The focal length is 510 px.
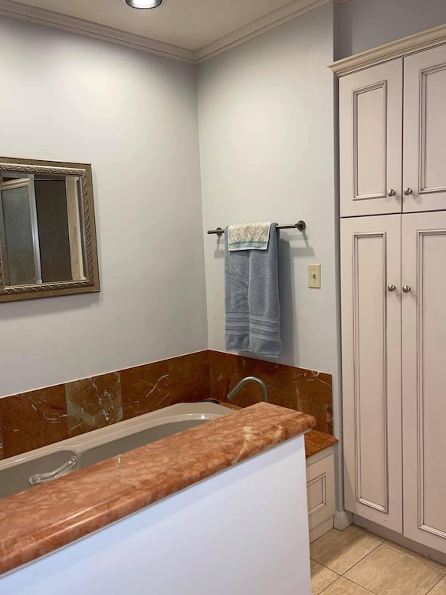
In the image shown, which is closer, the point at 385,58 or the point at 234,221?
the point at 385,58

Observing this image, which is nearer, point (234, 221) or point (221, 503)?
point (221, 503)

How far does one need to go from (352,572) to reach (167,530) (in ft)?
4.55

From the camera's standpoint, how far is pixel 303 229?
236cm

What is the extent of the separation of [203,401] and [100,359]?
705 millimetres

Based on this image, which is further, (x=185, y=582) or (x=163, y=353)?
(x=163, y=353)

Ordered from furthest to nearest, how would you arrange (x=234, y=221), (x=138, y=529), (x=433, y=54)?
(x=234, y=221) → (x=433, y=54) → (x=138, y=529)

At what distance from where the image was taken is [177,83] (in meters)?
2.73

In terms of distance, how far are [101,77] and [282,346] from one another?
1.56 metres

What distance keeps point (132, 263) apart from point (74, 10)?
1.15 metres

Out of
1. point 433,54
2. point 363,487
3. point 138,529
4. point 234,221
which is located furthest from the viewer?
point 234,221

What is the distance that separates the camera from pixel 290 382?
2511 mm

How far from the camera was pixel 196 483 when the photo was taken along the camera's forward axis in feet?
3.49

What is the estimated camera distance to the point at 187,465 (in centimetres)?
105

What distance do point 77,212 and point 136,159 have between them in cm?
45

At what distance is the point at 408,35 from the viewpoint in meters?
1.95

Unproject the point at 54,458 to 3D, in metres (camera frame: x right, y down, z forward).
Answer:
(-0.76, 0.72, 2.28)

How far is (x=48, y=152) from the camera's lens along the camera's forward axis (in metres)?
2.27

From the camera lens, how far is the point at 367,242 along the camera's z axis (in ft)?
6.97

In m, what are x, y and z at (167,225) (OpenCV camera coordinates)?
(-0.30, -0.39, 2.73)

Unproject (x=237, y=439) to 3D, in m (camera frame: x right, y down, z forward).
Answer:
(0.03, 0.33, 1.16)

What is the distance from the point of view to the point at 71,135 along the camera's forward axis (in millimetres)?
2339

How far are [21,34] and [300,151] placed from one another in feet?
4.27
